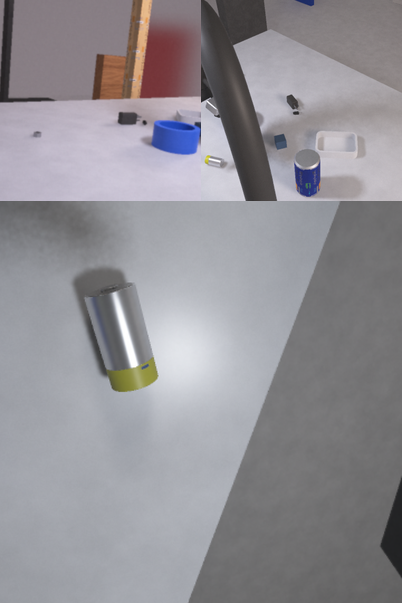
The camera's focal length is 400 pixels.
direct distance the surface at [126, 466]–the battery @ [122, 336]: 3.6 inches
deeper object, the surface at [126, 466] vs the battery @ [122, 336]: The surface at [126, 466]
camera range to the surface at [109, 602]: 11.1 inches
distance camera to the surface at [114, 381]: 8.0 inches
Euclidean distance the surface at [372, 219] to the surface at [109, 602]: 43.6 inches
